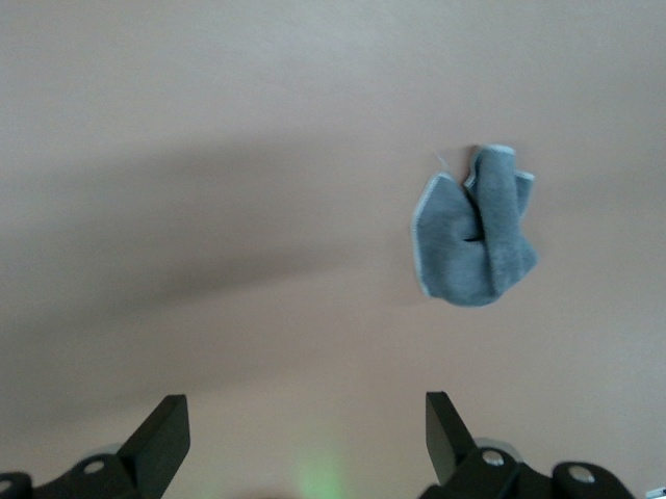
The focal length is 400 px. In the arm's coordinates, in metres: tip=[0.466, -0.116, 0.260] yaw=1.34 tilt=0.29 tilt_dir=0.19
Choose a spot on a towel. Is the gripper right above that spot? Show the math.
Towel: at (472, 252)
Where the gripper would land: (290, 215)
Offset right in the picture ≈ 0.189 m
Offset up in the picture ≈ -0.043 m
Picture right, in the arm's axes = (cos(yaw), sin(yaw)) = (cos(1.34), sin(1.34)) = (0.229, 0.973)
Picture up, in the arm's axes = (-sin(yaw), cos(yaw)) = (-0.973, 0.229)
Move = offset right × picture right + offset up × picture up = 0.189 × (0.229, 0.973) + (-0.043) × (-0.973, 0.229) = (0.085, 0.174) m
New position = tip + move = (0.466, -0.116) + (0.085, 0.174) = (0.551, 0.058) m
Distance to move = √(0.085² + 0.174²) = 0.194 m
Lined up (within 0.02 m)? 0.194 ≥ 0.02, so no
